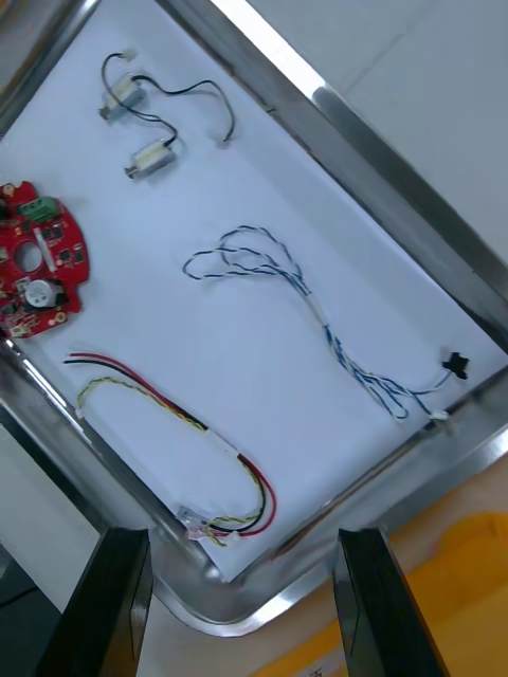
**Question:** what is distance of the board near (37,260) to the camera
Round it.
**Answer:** about 10 inches

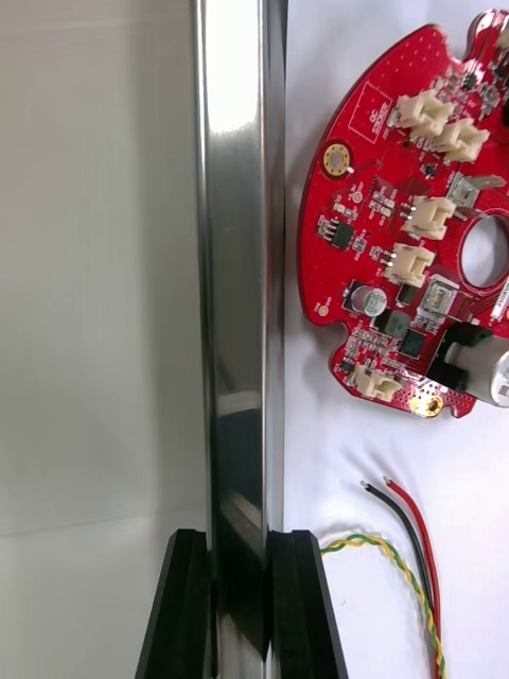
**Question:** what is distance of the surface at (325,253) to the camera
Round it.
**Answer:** about 4 inches

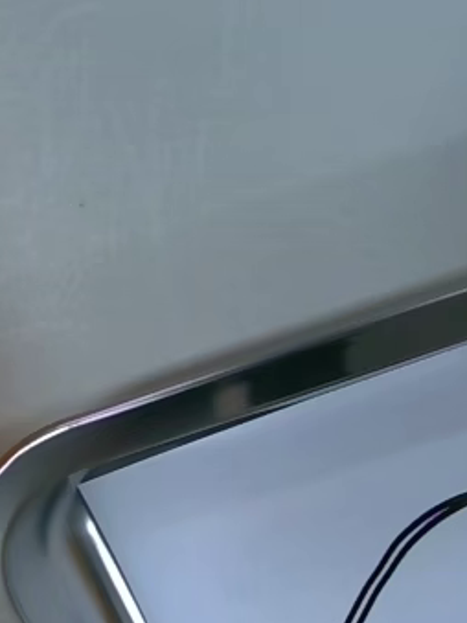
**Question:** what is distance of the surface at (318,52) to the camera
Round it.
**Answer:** about 7 inches

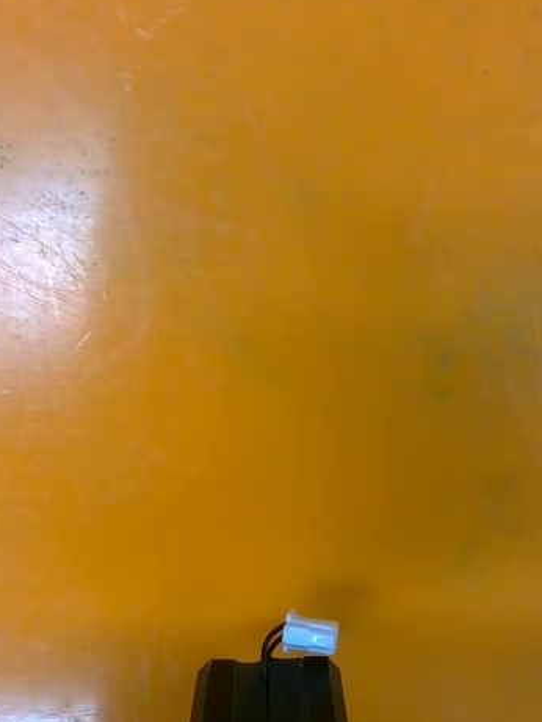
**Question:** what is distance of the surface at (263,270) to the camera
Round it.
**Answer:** about 4 inches

